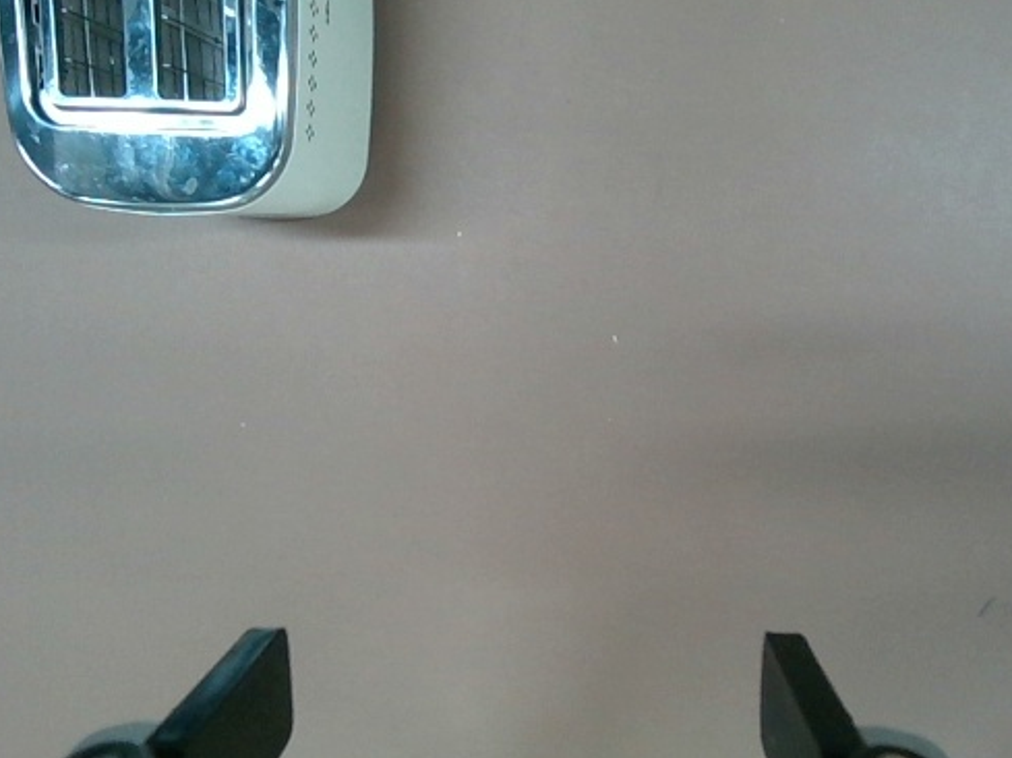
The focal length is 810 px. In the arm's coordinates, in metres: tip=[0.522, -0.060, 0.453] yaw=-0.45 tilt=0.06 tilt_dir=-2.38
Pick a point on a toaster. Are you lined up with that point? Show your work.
Toaster: pixel (185, 11)
Spot straight below the gripper: (574, 375)
Error right in the picture ≈ -0.197 m
Error up in the picture ≈ 0.222 m
Picture right, in the arm's axes = (cos(yaw), sin(yaw)) = (cos(-0.45), sin(-0.45)) = (0.900, -0.435)
Picture up, in the arm's axes = (-sin(yaw), cos(yaw)) = (0.435, 0.900)
Move = error right · picture right + error up · picture up = -0.197 · (0.900, -0.435) + 0.222 · (0.435, 0.900) = (-0.081, 0.285) m
New position = tip + move = (0.522, -0.060) + (-0.081, 0.285) = (0.441, 0.225) m
Distance to move = √((-0.081)² + 0.285²) = 0.296 m
Lined up (within 0.02 m)? 0.296 ≥ 0.02, so no
